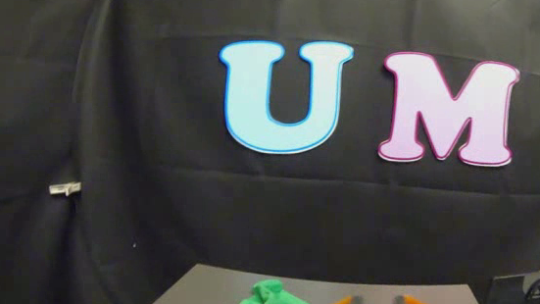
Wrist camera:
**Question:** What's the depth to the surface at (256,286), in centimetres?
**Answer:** 37

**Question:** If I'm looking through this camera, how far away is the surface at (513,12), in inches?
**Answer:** 24

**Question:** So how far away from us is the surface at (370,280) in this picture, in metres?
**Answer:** 0.79

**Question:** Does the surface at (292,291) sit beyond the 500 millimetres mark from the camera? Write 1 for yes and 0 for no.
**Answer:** 0

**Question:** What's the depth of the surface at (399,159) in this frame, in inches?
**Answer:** 29

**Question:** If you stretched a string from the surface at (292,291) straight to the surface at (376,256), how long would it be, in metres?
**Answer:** 0.48

